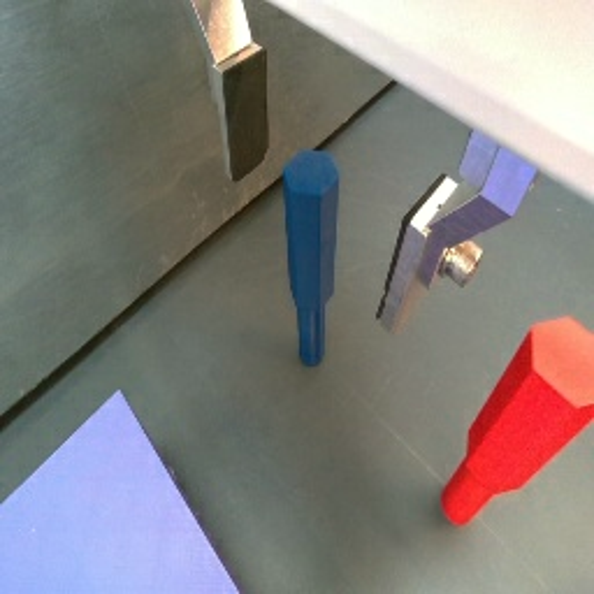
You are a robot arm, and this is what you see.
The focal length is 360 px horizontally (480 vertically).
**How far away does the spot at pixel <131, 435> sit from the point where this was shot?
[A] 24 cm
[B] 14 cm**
B

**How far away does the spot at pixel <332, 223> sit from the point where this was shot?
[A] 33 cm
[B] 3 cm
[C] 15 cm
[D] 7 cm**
C

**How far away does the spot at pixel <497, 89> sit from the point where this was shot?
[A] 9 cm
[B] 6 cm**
B

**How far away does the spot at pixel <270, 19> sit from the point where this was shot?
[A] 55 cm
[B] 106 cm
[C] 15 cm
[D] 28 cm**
D

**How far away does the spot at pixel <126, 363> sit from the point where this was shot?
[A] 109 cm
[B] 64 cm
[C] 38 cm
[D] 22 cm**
D

